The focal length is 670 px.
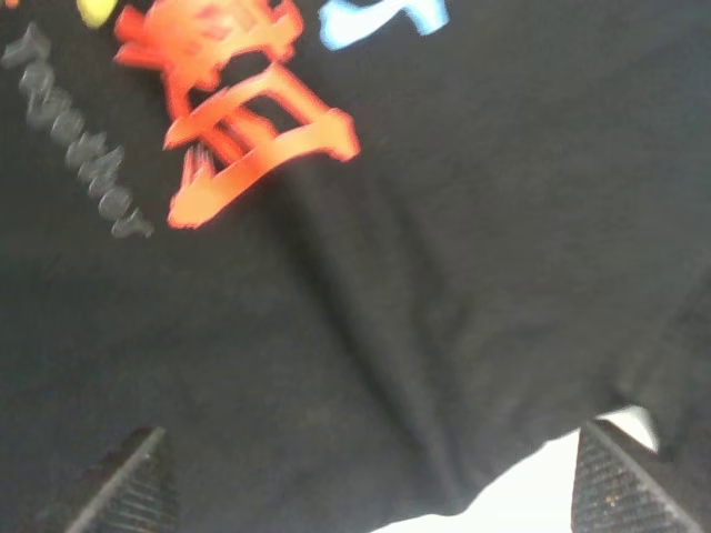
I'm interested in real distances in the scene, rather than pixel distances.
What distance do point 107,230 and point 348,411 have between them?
9.1 cm

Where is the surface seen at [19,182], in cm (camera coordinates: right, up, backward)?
(-9.9, 2.5, -20.1)

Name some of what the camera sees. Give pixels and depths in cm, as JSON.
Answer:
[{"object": "black fabric", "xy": [446, 279], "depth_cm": 20.6}]

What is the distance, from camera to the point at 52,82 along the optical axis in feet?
0.648

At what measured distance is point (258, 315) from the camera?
0.208 meters

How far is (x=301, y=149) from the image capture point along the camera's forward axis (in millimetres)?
198

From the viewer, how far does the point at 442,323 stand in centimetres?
20.7

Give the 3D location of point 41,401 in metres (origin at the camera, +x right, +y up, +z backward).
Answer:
(-0.097, -0.041, -0.209)

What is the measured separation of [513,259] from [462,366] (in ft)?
0.120

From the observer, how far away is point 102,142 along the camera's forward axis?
0.656 feet

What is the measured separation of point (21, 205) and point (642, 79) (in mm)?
186

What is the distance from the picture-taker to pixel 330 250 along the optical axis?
20.4 centimetres

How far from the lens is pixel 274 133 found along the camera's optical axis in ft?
0.644

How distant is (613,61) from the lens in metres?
0.200

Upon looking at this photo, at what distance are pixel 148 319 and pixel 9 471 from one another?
0.066 m
